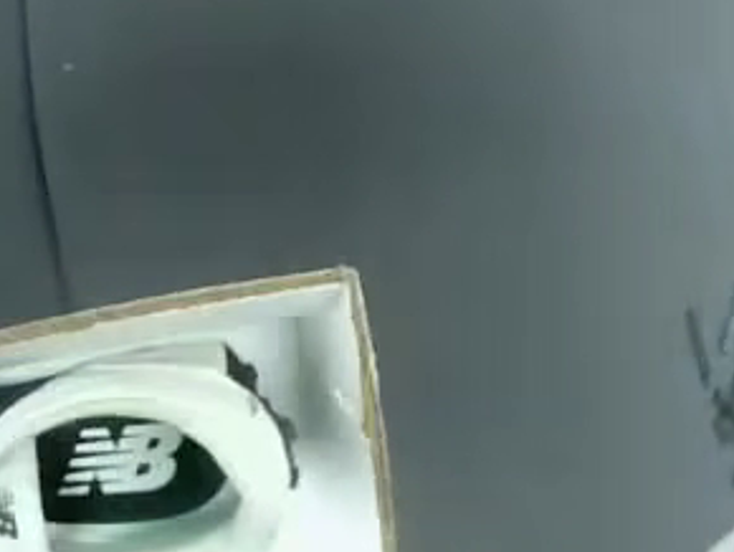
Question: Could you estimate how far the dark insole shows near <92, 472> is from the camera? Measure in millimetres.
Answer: 192 millimetres

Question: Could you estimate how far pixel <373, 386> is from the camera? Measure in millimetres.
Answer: 178 millimetres

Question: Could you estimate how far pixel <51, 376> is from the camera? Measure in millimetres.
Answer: 162 millimetres

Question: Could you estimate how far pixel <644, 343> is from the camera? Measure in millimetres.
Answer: 359 millimetres

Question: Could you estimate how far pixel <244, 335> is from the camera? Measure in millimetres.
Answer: 177 millimetres

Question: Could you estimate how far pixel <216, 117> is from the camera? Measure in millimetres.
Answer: 264 millimetres

